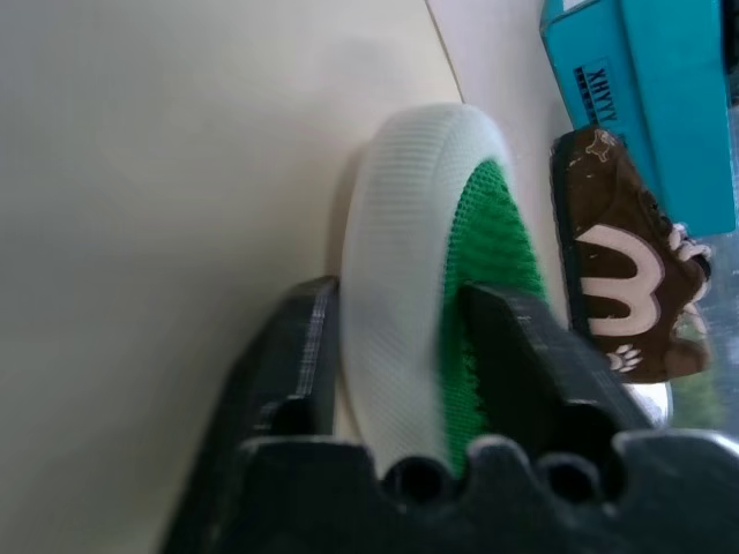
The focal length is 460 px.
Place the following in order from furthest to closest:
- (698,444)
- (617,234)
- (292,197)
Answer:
(617,234), (292,197), (698,444)

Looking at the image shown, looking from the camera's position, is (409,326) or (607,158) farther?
(607,158)

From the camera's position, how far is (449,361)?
0.317 feet

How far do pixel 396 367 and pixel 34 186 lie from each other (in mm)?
70

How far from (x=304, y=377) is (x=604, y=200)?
21.3cm

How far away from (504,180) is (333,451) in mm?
89

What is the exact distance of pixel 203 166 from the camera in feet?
0.270

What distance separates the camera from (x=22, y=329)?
0.061 m

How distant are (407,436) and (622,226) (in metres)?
0.182

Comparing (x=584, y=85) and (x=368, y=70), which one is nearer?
(x=368, y=70)

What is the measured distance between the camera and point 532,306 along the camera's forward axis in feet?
0.275

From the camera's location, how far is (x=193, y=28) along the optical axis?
0.084 metres

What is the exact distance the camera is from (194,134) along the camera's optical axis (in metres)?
0.082

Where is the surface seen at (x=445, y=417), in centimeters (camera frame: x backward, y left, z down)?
(-9.5, -1.7, 2.9)

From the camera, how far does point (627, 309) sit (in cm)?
22.5

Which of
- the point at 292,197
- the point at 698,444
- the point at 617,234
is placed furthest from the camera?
the point at 617,234

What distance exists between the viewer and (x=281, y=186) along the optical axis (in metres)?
0.092

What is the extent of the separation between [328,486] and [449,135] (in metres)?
0.074

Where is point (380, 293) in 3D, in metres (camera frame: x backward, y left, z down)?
(-0.095, -0.004, 0.004)

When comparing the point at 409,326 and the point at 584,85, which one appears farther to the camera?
the point at 584,85

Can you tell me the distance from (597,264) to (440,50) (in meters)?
0.138

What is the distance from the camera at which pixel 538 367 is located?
6.7 cm

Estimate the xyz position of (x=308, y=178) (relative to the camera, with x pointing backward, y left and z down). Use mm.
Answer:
(-97, 12, -21)
